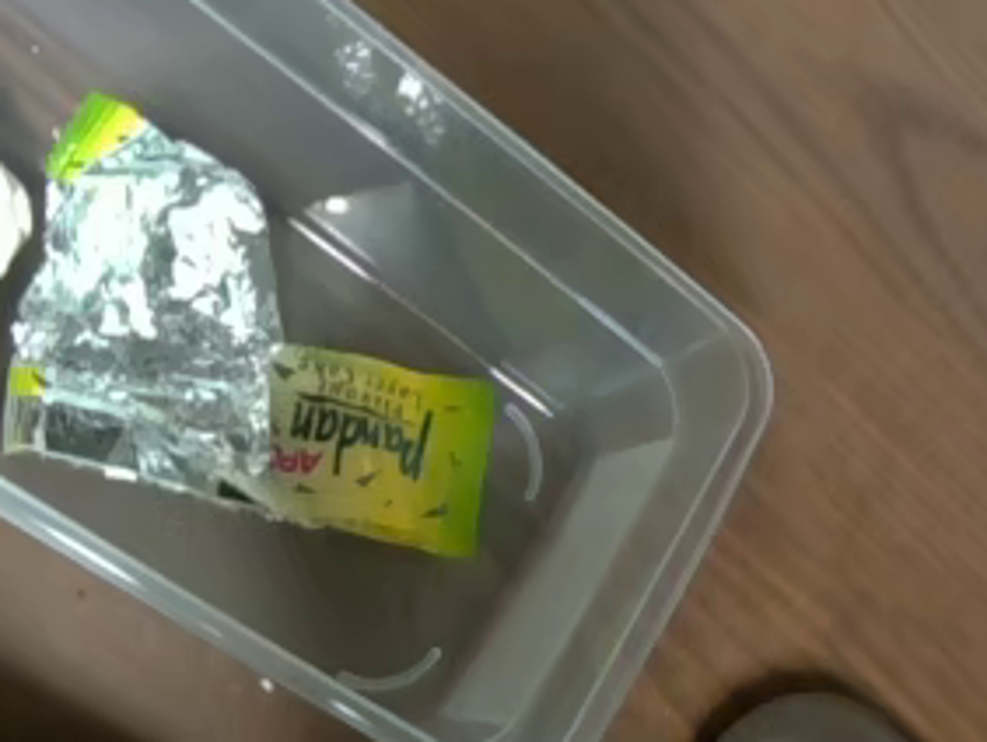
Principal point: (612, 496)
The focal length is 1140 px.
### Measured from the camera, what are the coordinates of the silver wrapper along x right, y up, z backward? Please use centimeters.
(-11.8, 5.0, -29.0)

